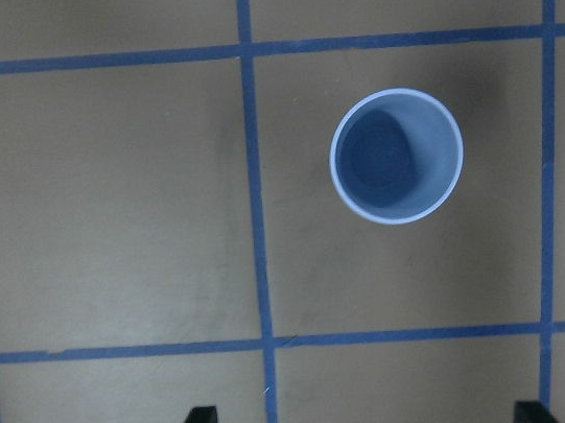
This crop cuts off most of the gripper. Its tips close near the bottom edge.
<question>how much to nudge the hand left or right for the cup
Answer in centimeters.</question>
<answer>Best guess: 4.5 cm to the right.</answer>
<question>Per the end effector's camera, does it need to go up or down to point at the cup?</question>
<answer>Up, in the image.</answer>
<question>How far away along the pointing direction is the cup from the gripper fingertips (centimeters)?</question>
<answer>It's 24.4 cm.</answer>
